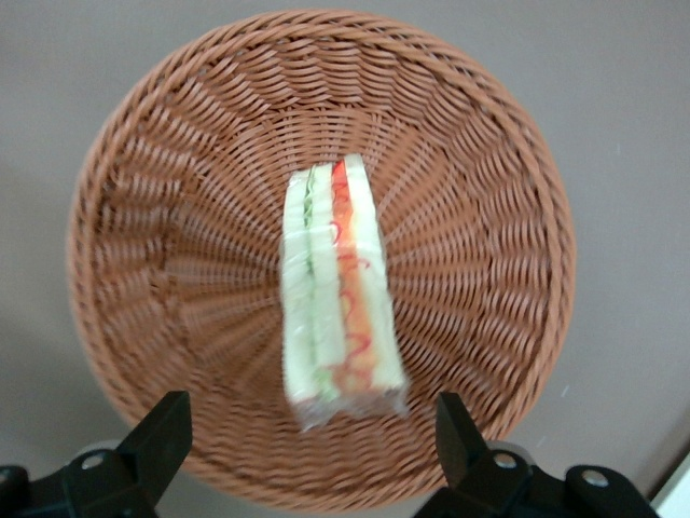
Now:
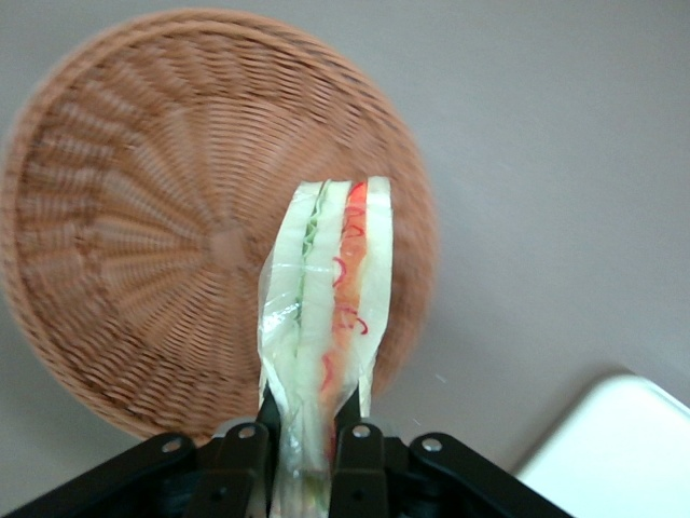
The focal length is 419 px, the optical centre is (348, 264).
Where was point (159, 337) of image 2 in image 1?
[252, 384]
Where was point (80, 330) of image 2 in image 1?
[169, 388]
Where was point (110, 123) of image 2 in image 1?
[178, 153]
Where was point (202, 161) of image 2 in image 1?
[281, 183]
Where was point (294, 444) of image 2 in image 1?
moved
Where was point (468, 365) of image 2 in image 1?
[592, 370]
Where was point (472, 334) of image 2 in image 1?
[594, 336]
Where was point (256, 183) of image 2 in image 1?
hidden
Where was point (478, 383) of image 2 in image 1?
[605, 389]
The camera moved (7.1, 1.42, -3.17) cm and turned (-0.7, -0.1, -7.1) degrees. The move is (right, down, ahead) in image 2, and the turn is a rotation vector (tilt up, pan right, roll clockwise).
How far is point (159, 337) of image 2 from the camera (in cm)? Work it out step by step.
In image 1: (252, 384)
Lens distortion: small
With the camera's turn undone = (252, 384) rotated by (0.7, 0.1, 7.1) degrees = (239, 366)
Shift in x = 239 - 159 = 80 px
Pixels from centre = 239 - 348 = -109 px
Depth = (focal length · move right - pixels from centre · move ahead) / shift = (419 · 7.1 - (-109) · (-3.17)) / 80 = (2974.9 - 345.53) / 80 = 2629.37 / 80 = 32.9 cm
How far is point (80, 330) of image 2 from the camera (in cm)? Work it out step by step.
In image 1: (169, 388)
Lens distortion: small
With the camera's turn undone = (169, 388) rotated by (0.7, 0.1, 7.1) degrees = (157, 359)
Shift in x = 157 - 80 = 77 px
Pixels from centre = 157 - 348 = -191 px
Depth = (focal length · move right - pixels from centre · move ahead) / shift = (419 · 7.1 - (-191) · (-3.17)) / 77 = (2974.9 - 605.47) / 77 = 2369.43 / 77 = 30.8 cm
